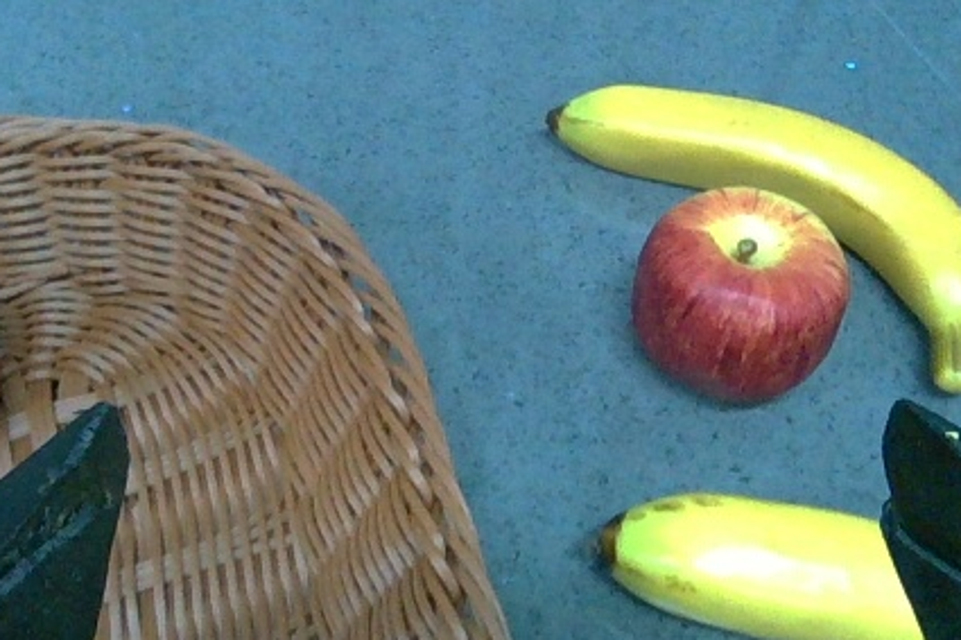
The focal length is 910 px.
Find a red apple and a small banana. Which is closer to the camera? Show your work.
Red apple: at (740, 283), depth ≈ 27.9 cm
Small banana: at (772, 571), depth ≈ 24.5 cm
Comparison: 24.5 < 27.9
Closer to the camera: small banana
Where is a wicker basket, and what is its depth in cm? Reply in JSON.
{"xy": [299, 604], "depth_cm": 25.4}
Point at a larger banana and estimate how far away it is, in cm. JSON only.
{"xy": [681, 136], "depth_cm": 37.5}
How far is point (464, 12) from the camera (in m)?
0.483
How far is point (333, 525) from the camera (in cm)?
25.1
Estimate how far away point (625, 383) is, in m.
0.323
